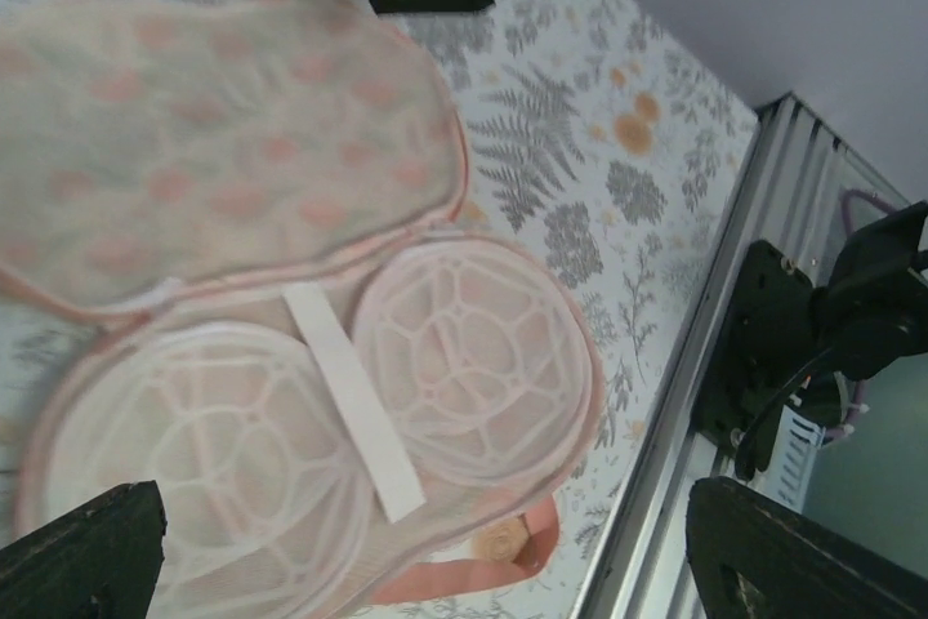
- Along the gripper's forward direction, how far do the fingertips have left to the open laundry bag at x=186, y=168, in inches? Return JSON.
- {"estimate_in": 10.1}
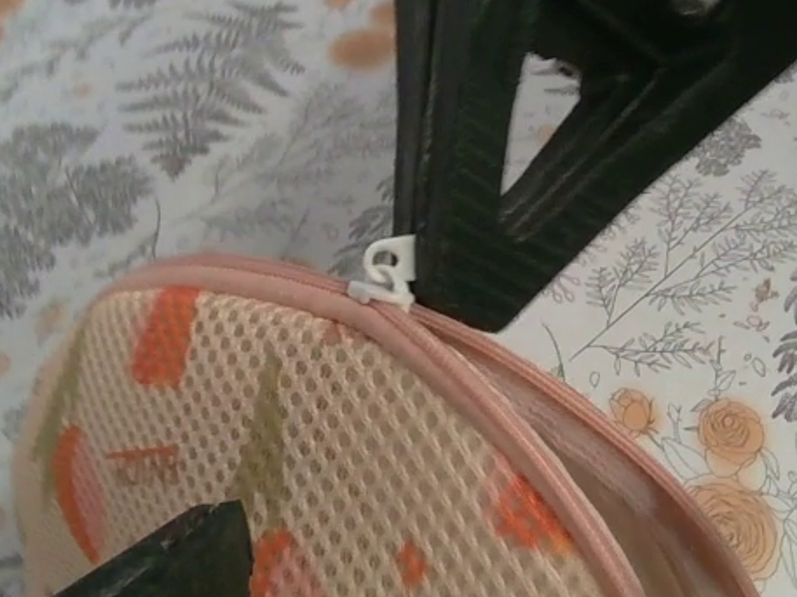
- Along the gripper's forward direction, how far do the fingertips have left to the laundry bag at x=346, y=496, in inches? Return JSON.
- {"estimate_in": 0.6}
